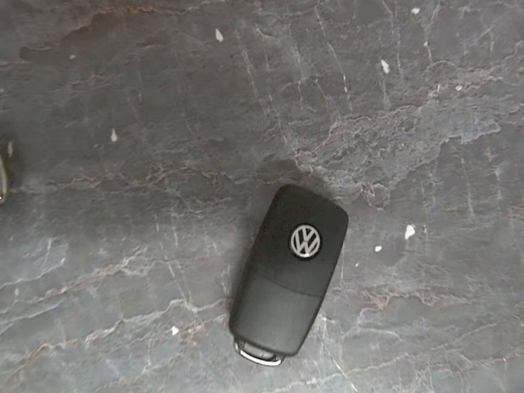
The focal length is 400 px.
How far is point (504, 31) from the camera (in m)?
0.18
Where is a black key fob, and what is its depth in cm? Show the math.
Pixel: (298, 242)
Opposite edges: (254, 361), (317, 194)
Apparent size = sqrt((317 - 254)^2 + (361 - 194)^2) = 178 px
Actual size: about 7.3 cm
Depth = focal length * actual size / apparent size = 400 * 7.3 / 178 = 16.4 cm
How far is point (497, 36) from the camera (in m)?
0.18
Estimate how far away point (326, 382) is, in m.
0.18
